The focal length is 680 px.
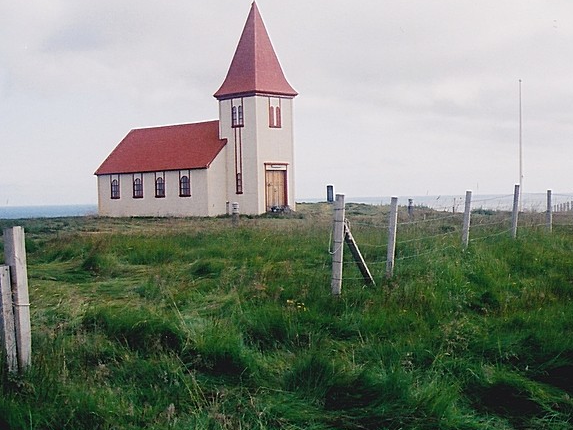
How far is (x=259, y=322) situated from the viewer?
6946 mm

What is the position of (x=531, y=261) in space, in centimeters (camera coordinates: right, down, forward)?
(393, 75, 1098)

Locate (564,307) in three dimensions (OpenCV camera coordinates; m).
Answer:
(3.23, 1.08, 7.97)

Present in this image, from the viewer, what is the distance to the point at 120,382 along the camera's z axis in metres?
5.29

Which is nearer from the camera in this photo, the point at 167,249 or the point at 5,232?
the point at 5,232

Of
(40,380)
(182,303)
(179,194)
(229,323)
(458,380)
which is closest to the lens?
(40,380)

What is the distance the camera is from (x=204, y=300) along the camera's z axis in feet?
27.1

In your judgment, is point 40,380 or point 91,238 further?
point 91,238

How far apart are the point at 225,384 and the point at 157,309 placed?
2193 millimetres

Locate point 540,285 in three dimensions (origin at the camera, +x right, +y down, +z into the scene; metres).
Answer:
(3.47, 0.96, 9.35)

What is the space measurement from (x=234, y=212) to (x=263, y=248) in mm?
13853

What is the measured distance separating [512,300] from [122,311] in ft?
15.8

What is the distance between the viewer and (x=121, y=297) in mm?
8711

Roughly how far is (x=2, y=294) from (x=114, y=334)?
1800 mm

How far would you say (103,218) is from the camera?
100 feet

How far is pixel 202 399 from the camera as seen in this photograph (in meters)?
5.04

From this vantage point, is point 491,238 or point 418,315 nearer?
point 418,315

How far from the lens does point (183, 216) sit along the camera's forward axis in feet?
104

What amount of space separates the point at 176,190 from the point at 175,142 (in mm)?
3320

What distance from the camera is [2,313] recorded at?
479 centimetres

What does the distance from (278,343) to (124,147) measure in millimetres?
31781

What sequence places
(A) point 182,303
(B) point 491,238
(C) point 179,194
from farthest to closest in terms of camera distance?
(C) point 179,194
(B) point 491,238
(A) point 182,303

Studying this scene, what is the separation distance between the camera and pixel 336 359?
5.83m
